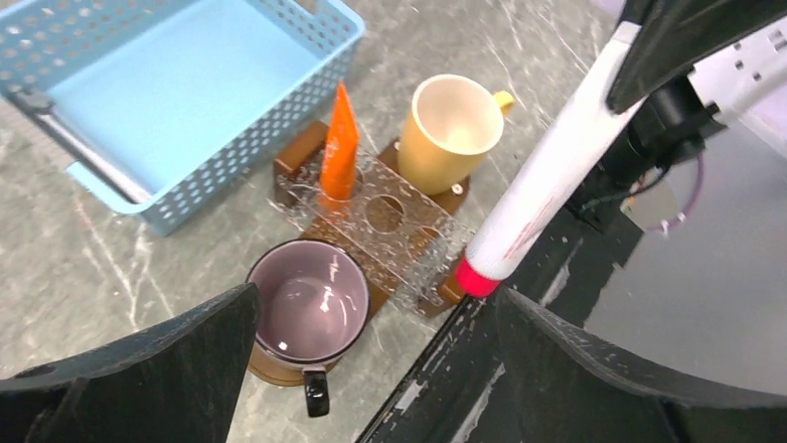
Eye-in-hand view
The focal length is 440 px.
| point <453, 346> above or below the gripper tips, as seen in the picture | Below. |
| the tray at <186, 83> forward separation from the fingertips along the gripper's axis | 34 centimeters. |
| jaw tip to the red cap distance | 13 centimeters. |
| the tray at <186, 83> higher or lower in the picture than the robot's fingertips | Higher. |
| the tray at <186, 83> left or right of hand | Left. |
